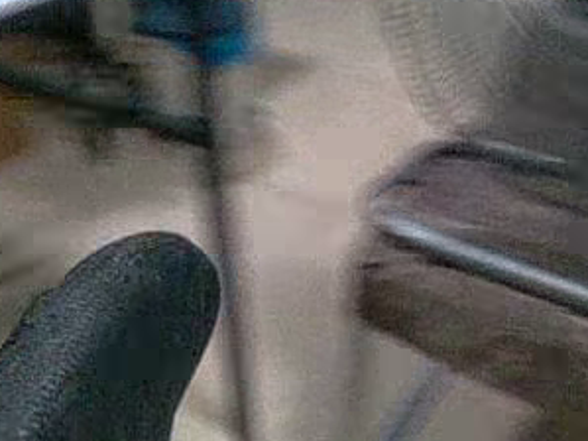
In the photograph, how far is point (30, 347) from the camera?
73mm

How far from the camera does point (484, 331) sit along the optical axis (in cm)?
73.8

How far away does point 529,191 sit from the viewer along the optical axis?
0.83m

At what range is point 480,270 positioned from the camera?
0.74 m

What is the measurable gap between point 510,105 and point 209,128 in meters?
0.32

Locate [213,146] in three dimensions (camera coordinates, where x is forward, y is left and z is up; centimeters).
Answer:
(85.7, 8.2, 7.7)

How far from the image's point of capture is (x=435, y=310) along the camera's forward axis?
76.6 centimetres

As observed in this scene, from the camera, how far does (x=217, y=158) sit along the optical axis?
868mm

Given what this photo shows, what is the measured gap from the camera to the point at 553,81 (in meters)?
0.65

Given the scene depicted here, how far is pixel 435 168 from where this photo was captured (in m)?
0.88

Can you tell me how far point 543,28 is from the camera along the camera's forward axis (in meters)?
0.63

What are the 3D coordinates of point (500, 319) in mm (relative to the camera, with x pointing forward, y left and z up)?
(726, -193, -93)

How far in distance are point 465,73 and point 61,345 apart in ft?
2.21

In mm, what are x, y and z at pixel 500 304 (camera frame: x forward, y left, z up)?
(728, -193, -79)
